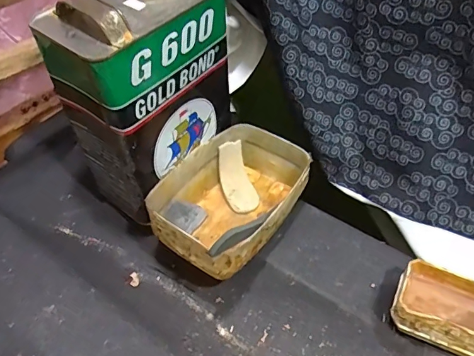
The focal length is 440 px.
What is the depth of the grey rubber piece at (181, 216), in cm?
51.3
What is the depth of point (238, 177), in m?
0.534
